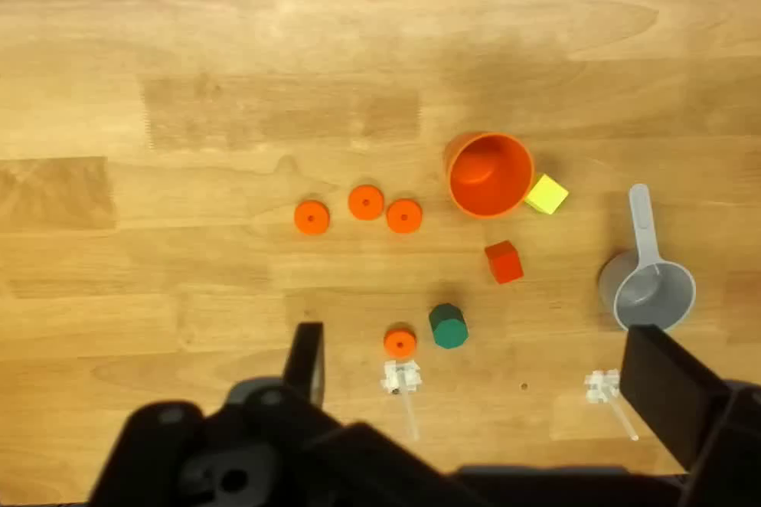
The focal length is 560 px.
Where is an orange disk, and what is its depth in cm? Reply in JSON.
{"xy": [404, 215], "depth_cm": 59.2}
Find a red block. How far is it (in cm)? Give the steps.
Position in the image: (503, 255)
Edge pixels: (498, 243), (510, 281)
Size in pixels = √((510 - 498)² + (281 - 243)²) = 40 px
Actual size ≈ 4.4 cm
Depth = focal length · actual size / size in pixels = 560 · 4.4 / 40 = 61.6 cm
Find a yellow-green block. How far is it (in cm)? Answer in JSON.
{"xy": [547, 194], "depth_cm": 56.9}
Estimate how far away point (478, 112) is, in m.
0.563
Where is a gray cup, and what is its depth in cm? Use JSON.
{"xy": [645, 284], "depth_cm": 63.3}
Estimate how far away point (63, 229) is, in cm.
58.8
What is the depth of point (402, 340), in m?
0.647
